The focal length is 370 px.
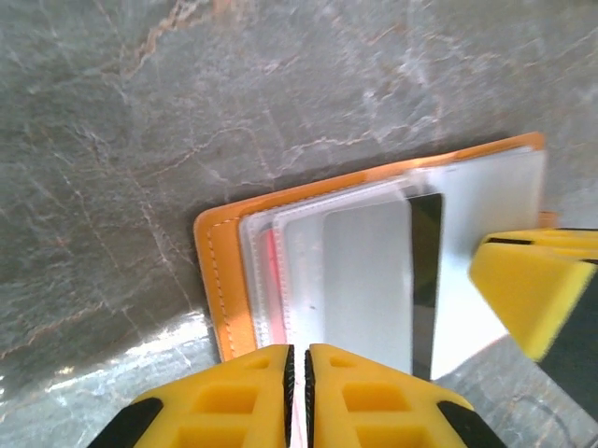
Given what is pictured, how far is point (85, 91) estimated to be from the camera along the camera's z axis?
0.261ft

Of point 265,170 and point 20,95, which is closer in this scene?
point 20,95

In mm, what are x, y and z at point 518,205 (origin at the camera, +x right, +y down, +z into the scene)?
(101, -9, 165)

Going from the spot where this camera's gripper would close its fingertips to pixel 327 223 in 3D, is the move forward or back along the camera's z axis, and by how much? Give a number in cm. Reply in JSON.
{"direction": "forward", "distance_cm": 2.2}

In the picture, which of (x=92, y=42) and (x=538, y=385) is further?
(x=538, y=385)

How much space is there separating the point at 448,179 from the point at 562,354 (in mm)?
67

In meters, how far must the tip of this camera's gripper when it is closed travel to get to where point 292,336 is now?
0.024

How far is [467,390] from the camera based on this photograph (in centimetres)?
20.2

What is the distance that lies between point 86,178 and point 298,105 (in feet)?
0.195

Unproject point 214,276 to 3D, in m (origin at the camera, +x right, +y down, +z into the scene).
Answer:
(-0.022, 0.014, 0.102)

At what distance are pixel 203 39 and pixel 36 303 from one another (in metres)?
0.074

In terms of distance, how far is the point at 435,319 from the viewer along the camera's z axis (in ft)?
0.495

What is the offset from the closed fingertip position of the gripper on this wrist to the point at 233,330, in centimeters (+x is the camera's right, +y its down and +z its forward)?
(-1.9, -0.4, 1.4)

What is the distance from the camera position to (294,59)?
4.05 inches

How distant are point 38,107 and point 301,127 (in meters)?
0.065

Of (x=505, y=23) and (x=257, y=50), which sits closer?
(x=257, y=50)

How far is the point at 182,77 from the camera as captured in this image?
0.089 meters

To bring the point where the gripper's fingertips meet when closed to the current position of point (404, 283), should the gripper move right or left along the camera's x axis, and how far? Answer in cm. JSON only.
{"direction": "right", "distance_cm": 4.0}

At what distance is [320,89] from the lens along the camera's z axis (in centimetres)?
10.9

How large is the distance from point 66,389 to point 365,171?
0.106 metres

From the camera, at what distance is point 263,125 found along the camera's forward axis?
103 millimetres

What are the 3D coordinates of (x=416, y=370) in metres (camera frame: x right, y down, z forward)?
(0.051, 0.061, 0.153)

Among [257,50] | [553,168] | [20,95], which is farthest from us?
[553,168]

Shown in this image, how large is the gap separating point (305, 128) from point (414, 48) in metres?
0.051

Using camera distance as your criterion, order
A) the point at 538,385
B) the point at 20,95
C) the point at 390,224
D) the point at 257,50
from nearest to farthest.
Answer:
the point at 20,95
the point at 257,50
the point at 390,224
the point at 538,385

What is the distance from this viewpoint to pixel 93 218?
86mm

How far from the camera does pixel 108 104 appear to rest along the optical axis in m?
0.082
